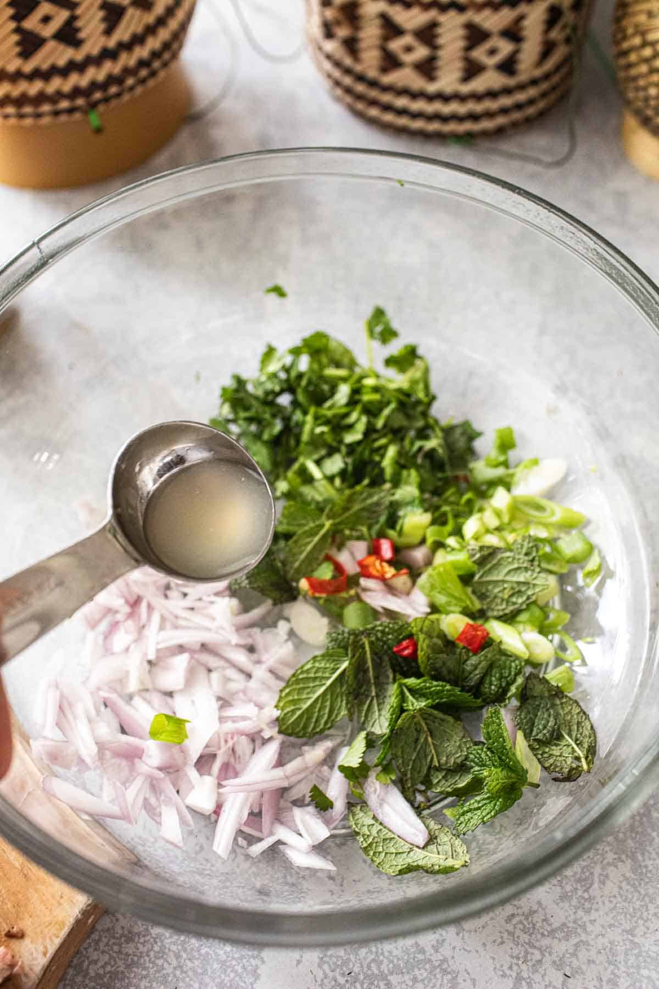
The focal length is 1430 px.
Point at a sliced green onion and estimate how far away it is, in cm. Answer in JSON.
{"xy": [547, 511], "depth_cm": 56.2}
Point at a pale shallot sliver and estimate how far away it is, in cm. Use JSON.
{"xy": [79, 798], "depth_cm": 50.8}
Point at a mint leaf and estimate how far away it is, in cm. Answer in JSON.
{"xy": [491, 776], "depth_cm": 49.1}
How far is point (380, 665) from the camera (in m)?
0.525
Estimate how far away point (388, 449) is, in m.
0.571
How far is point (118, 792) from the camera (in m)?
0.517
